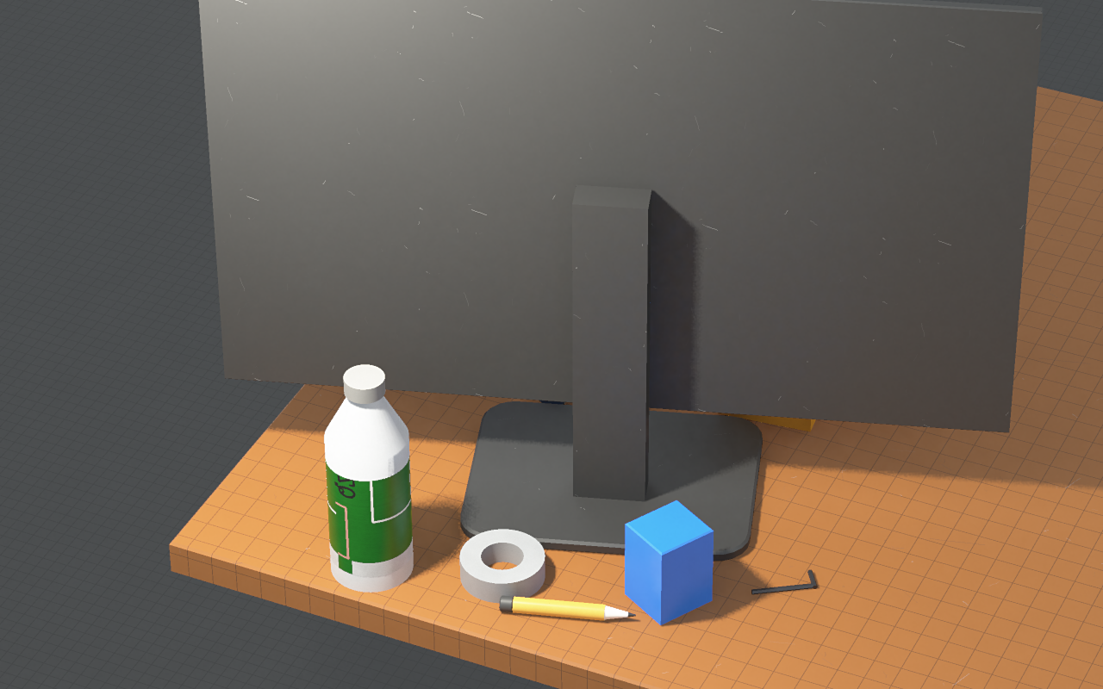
<question>From this vantage point, how far off is the bottle located at column 368, row 487 in meters? A rough figure will do. Use a full sentence.</question>
<answer>The bottle located at column 368, row 487 appears at a camera distance of 2.9 m.</answer>
<question>Which of the point at column 724, row 650 and the point at column 271, row 412 is at the greater distance from the camera? Use a full sentence.</question>
<answer>Between the point at column 724, row 650 and the point at column 271, row 412, the greater distance from the camera belongs to the point at column 271, row 412.</answer>
<question>what is distance of the hex key located at column 788, row 587 to the camera
[meters] A rough figure will do. Use a full sentence.</question>
<answer>Along the camera's viewing axis, the hex key located at column 788, row 587 is 2.9 m out.</answer>
<question>What distance is the block located at column 669, row 562 from the camera at in meters? A rough figure will do. Use a full sentence.</question>
<answer>Relative to the camera, the block located at column 669, row 562 sits at a depth of 2.9 m.</answer>
<question>camera to the point at column 428, row 441 distance pls
[meters] A rough figure will do. Use a full sentence.</question>
<answer>The distance from the camera to the point at column 428, row 441 is 3.1 m.</answer>
